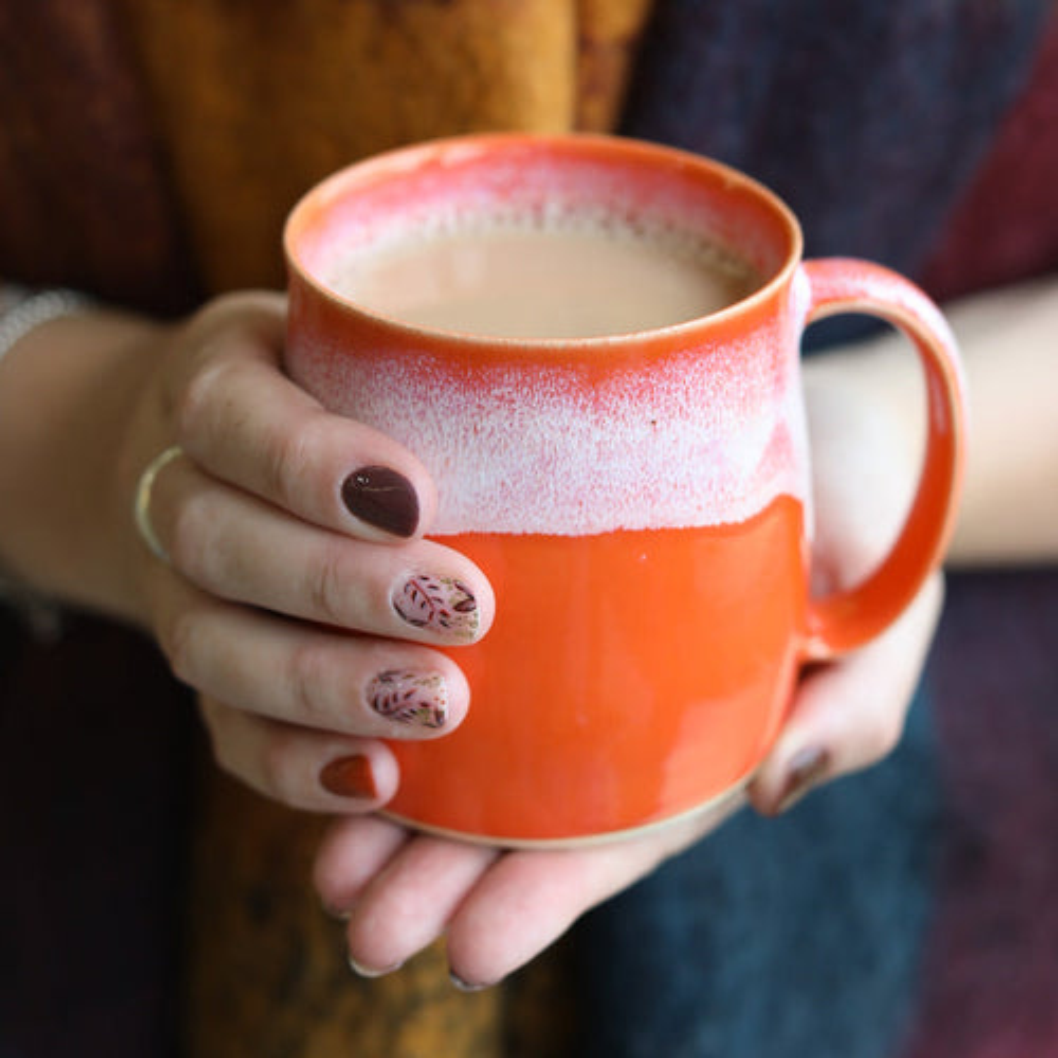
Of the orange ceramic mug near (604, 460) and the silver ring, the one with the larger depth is the silver ring.
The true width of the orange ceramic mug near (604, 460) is 81 millimeters.
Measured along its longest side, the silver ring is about 19 millimeters.
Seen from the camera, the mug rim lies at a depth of 324 millimeters.
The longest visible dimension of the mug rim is 86 millimeters.
